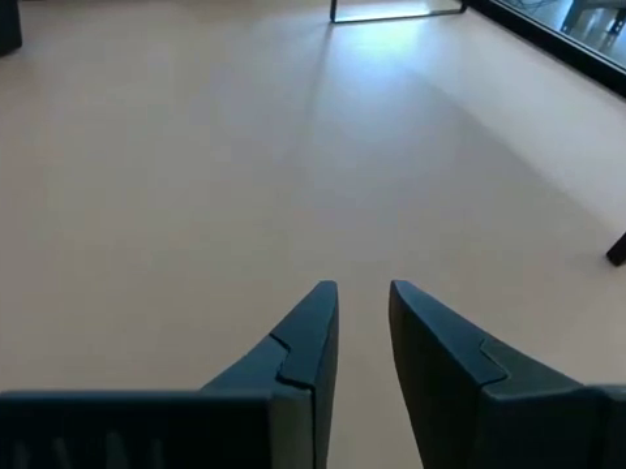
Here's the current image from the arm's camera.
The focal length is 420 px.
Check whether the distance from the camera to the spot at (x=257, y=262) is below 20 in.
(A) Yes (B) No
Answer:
A
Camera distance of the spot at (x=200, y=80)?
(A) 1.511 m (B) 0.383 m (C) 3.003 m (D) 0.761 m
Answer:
B
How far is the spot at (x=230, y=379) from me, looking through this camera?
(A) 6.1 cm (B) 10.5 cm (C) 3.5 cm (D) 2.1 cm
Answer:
A
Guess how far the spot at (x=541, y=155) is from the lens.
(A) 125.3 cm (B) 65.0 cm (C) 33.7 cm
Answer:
C
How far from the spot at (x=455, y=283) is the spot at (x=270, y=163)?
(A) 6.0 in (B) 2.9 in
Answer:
A
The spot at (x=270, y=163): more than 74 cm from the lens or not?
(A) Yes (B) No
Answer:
B
